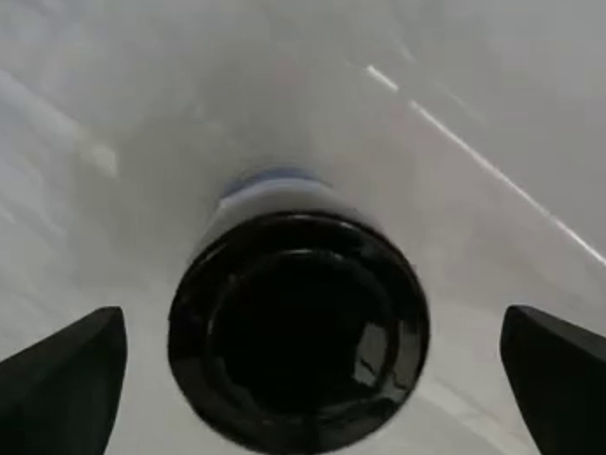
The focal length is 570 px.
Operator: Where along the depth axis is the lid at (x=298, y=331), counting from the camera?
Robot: 9 cm.
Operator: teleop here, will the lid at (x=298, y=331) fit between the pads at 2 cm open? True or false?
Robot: False.
